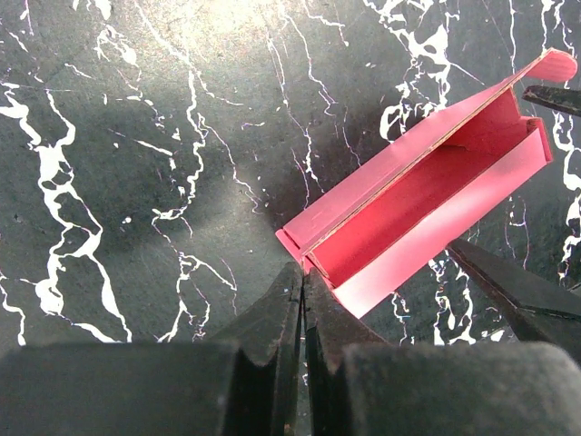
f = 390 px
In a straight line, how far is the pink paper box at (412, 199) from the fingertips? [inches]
3.0in.
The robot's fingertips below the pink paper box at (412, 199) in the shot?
Yes.
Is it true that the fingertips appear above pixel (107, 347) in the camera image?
Yes.
